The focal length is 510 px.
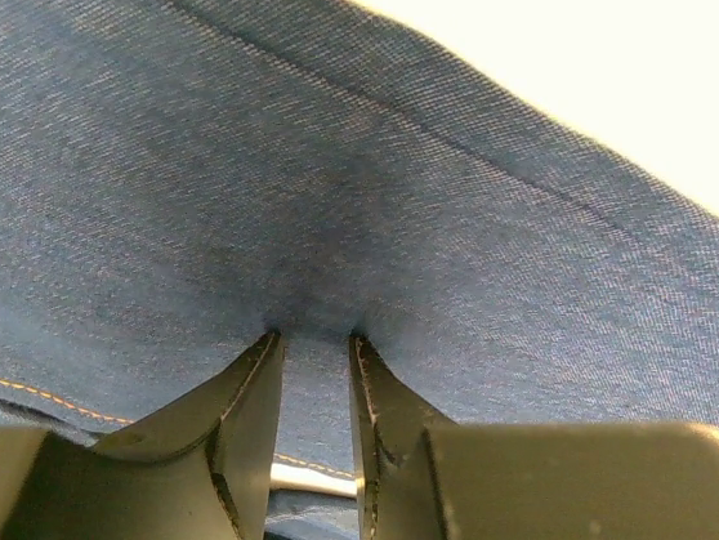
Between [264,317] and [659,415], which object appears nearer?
[264,317]

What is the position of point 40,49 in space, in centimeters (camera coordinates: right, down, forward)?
(-5.4, -3.8, 8.4)

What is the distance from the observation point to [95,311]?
0.464ft

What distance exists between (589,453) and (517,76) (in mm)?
67

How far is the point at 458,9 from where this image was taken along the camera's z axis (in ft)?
0.251

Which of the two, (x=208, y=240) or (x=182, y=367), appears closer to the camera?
(x=208, y=240)

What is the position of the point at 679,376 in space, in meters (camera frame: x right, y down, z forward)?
(0.090, 0.030, 0.144)

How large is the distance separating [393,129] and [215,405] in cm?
5.9

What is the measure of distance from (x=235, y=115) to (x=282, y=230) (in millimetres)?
29

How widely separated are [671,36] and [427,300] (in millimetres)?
71

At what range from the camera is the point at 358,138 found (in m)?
0.094

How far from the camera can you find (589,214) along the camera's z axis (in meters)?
0.104

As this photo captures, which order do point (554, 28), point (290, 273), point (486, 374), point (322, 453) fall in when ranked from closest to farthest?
point (554, 28), point (290, 273), point (486, 374), point (322, 453)

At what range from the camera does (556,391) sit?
15.5 centimetres

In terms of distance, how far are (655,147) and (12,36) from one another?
4.41 inches

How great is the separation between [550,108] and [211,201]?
6.8cm

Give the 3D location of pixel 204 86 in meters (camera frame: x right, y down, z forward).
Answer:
(-0.027, -0.032, 0.088)

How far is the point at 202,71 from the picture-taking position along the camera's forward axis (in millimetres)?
86

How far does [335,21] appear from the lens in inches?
3.09

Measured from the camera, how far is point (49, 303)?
0.140 meters

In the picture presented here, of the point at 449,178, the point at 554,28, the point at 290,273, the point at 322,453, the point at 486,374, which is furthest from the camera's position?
the point at 322,453

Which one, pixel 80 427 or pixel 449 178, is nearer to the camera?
pixel 449 178

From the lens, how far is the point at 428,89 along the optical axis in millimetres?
86
